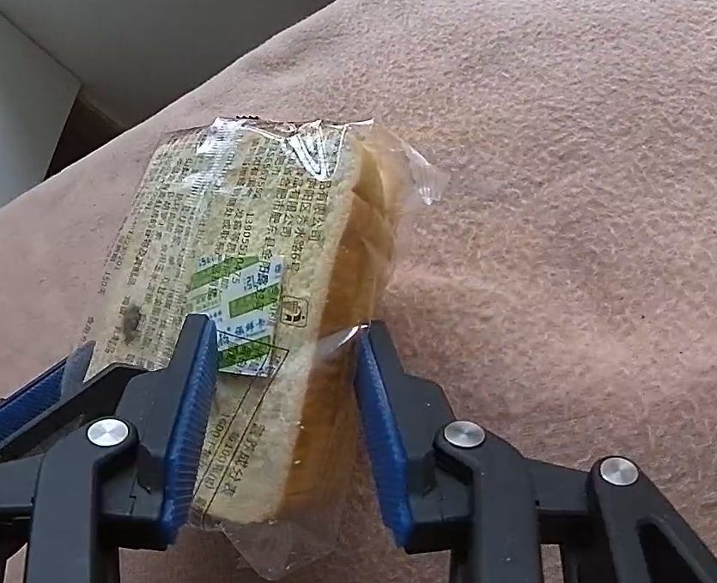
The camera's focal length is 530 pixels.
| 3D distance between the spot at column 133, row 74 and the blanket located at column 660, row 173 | 79.7 centimetres |
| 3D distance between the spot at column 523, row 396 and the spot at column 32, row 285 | 29.0 centimetres |
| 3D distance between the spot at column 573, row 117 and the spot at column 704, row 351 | 8.7 centimetres |
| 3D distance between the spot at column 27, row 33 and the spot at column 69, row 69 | 9.8 centimetres |
